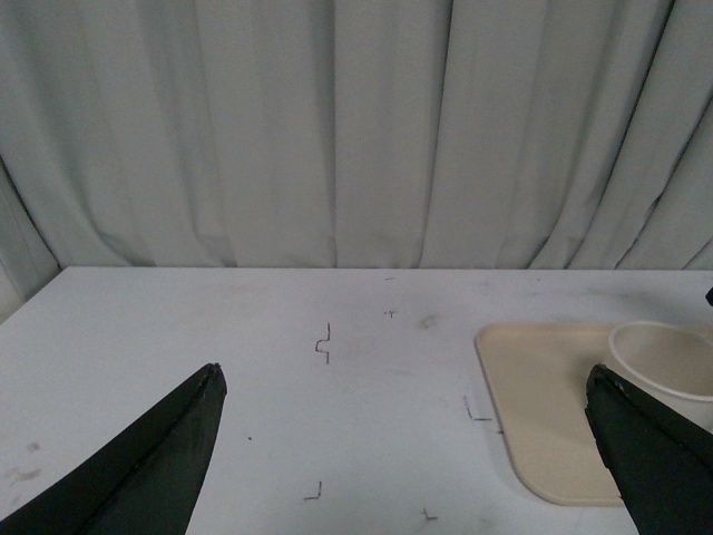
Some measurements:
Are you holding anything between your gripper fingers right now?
No, there is nothing held between your gripper's fingers.
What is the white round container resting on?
It is resting on a beige board or tray on the right side of the table.
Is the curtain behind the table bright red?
No, it's pale grey.
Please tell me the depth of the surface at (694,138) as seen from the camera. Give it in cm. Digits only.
49.8
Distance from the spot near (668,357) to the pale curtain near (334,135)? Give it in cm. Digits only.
39.7
